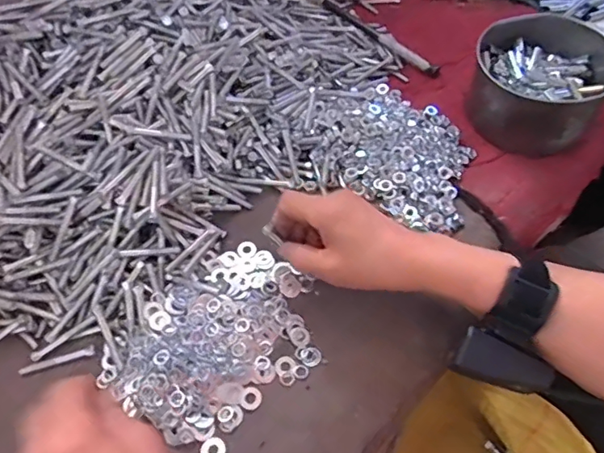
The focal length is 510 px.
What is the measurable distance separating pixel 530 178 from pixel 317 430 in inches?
12.87

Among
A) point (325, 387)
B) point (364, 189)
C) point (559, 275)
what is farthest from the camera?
point (364, 189)

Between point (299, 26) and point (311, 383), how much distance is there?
0.433m

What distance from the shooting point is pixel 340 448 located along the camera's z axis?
38.4 cm

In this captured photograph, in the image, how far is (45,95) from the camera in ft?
1.591

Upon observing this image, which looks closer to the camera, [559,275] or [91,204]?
[559,275]

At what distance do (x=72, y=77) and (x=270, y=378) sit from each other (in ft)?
1.124

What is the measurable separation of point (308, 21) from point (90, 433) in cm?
54.0

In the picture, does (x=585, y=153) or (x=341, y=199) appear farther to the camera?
(x=585, y=153)

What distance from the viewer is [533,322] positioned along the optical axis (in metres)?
0.361

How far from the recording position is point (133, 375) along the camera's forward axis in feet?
1.324

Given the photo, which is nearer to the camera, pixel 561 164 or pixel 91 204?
pixel 91 204

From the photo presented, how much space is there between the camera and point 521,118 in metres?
0.505

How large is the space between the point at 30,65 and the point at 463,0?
0.564m

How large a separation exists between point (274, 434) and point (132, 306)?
0.519 ft

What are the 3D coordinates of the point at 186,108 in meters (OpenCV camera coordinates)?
(-0.113, -0.115, 0.494)

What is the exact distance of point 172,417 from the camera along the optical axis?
14.99 inches

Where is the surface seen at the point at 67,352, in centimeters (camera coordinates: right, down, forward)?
(-19.0, 10.2, 42.0)

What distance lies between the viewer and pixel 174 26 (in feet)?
1.728

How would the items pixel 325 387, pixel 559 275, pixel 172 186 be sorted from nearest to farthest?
pixel 559 275
pixel 325 387
pixel 172 186

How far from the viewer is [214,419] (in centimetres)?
38.9

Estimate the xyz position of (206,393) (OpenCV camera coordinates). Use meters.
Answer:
(-0.073, 0.128, 0.394)

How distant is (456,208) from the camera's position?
47.9 centimetres
